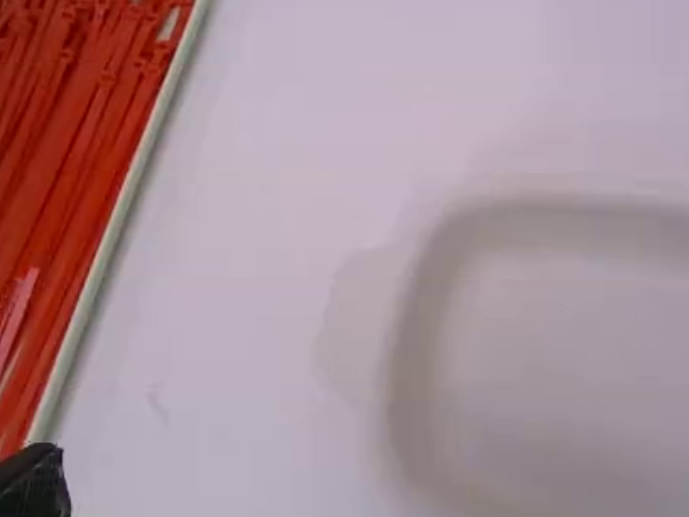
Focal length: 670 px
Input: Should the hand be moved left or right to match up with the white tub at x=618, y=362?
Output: right
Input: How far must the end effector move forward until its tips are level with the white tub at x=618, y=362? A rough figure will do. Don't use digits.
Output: one hundred fifty-three millimetres
